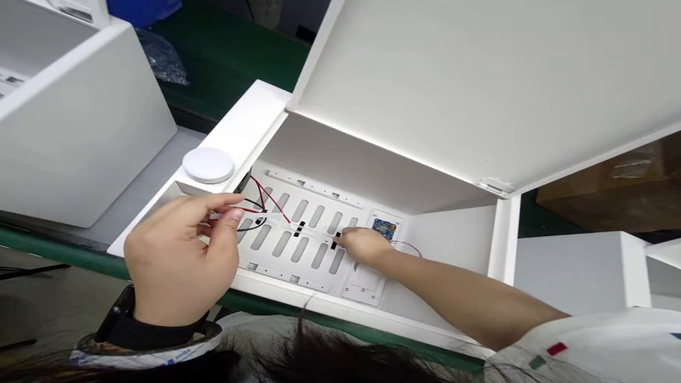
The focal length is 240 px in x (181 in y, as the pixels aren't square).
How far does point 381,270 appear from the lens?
0.377m

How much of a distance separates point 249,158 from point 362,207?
0.353m

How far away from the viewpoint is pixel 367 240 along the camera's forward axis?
43.0 cm

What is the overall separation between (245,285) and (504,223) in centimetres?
35.7

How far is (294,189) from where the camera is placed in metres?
0.530

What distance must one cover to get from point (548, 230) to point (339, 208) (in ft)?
2.157

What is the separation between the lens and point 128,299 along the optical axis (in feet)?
0.473

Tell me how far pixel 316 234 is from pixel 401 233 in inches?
8.02

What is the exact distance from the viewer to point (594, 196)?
72.9 cm

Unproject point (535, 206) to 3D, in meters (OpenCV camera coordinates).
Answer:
(0.562, 0.062, 0.802)

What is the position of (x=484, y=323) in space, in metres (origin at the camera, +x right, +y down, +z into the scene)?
(0.130, 0.159, 0.228)

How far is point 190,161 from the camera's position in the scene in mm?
218

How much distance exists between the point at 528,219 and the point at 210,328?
0.896m

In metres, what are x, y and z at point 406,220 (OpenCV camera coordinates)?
(0.152, 0.093, 0.601)

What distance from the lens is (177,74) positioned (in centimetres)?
53.2

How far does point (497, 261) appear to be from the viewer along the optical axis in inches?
13.38

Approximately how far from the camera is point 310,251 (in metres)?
0.491
